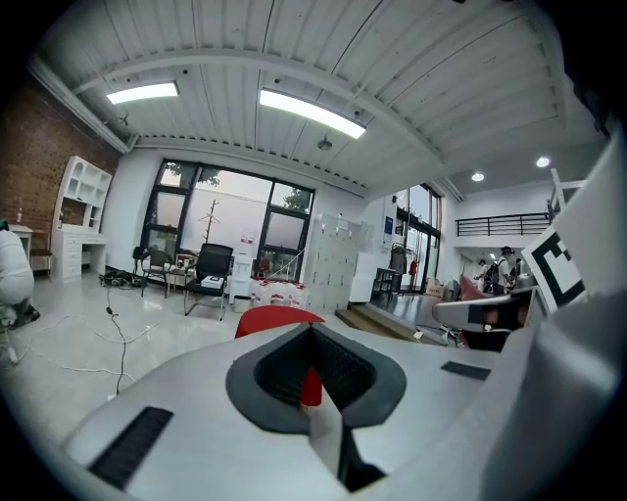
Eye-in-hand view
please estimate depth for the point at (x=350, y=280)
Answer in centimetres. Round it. The depth is 273 cm.
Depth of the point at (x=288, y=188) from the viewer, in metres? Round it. Roughly 3.03 m.
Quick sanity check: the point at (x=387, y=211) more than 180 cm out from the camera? Yep
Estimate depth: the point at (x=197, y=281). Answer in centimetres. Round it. Estimated at 166 cm.
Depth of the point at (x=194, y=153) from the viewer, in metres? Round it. 2.06 m from the camera.
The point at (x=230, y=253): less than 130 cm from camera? Nope
